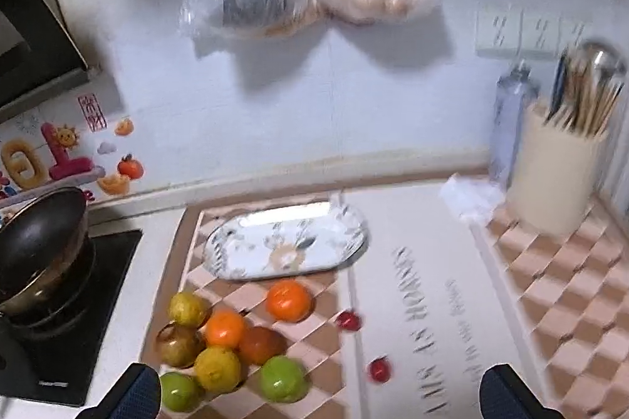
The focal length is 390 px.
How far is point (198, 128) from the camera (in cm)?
69.2
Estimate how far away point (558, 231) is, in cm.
58.5
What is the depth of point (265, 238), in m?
0.68
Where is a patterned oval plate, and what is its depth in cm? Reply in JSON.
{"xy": [302, 239], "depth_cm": 66.9}
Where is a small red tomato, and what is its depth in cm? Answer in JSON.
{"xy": [379, 369], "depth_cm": 47.6}
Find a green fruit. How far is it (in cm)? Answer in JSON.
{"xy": [282, 377], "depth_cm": 46.0}
